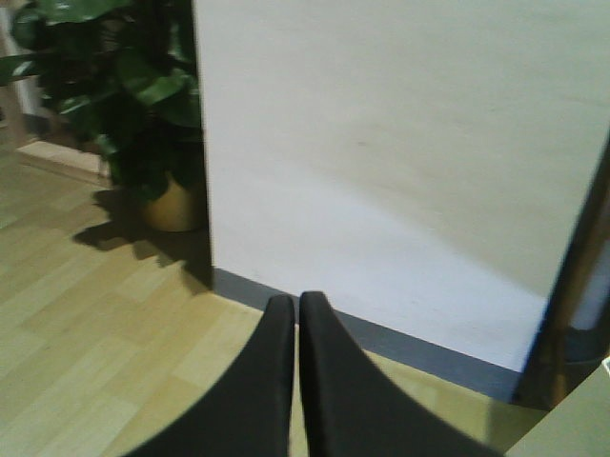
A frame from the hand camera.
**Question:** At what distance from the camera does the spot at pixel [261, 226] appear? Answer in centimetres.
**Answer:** Around 133.2 cm.

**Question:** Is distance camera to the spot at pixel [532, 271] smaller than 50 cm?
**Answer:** No.

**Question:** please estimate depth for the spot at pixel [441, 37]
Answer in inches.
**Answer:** Around 36.2 in.

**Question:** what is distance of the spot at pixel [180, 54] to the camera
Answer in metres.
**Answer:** Around 1.333 m.

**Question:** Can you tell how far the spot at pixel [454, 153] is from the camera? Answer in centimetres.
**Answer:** Around 100.5 cm.

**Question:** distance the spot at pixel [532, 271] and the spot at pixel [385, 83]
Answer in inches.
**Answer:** Around 20.7 in.

